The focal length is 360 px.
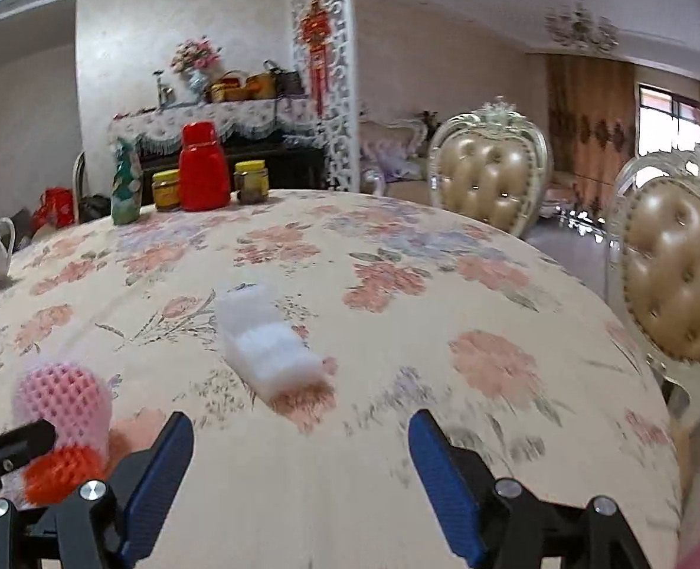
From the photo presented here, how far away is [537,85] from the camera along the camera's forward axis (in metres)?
4.482

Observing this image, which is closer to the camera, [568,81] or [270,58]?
[270,58]

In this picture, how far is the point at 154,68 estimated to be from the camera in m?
2.183

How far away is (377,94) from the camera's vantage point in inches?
131.21

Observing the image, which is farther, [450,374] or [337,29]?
[337,29]

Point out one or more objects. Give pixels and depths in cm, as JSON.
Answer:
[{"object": "table", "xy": [421, 267], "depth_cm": 52.7}]

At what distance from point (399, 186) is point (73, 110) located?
336.0 centimetres

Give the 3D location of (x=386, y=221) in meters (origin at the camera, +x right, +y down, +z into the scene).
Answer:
(0.078, -0.133, 0.752)

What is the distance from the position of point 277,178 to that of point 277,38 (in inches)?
54.42

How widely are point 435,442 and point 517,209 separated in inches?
46.40

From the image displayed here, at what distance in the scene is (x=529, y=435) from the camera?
0.232 metres

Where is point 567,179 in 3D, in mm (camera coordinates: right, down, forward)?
(3307, -1641, 4622)

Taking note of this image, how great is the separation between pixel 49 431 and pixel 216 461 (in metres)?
0.113

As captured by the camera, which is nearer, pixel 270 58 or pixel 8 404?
pixel 8 404

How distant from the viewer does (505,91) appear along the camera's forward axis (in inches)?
167.42

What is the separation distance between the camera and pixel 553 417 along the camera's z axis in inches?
9.70

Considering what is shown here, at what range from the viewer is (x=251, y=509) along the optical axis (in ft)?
0.575

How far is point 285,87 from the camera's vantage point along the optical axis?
2.600m
